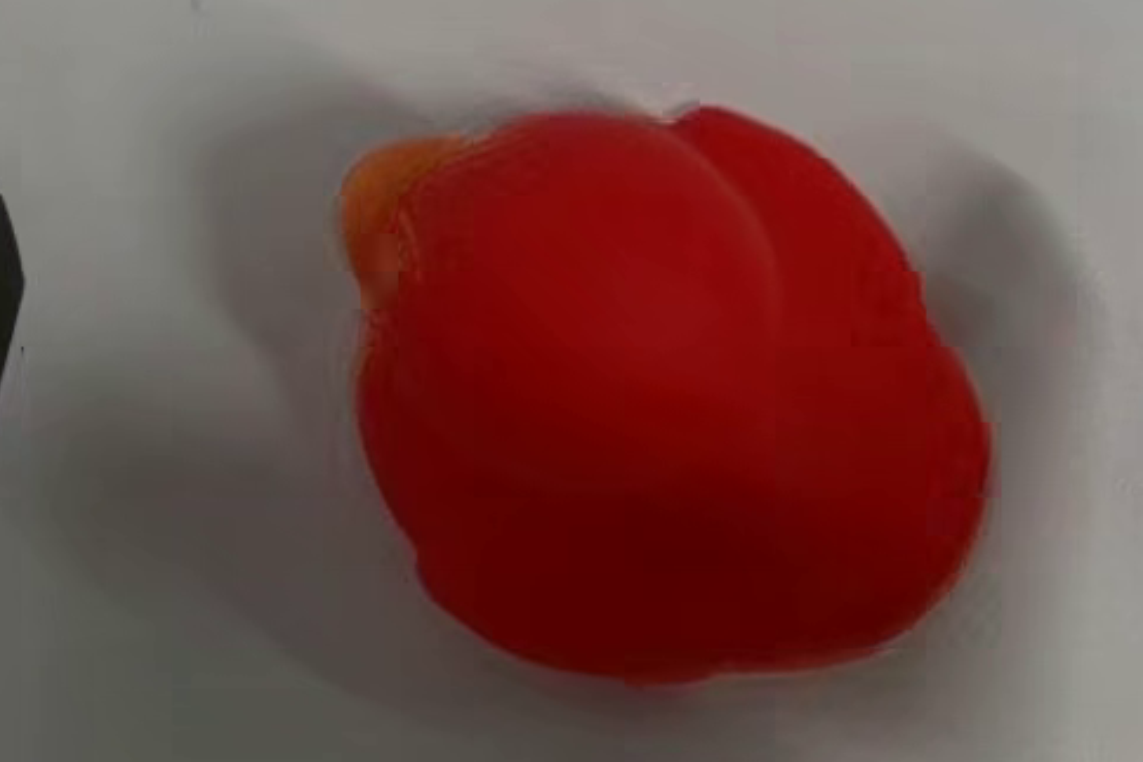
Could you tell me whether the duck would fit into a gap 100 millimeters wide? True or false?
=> true
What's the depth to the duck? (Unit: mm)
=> 102
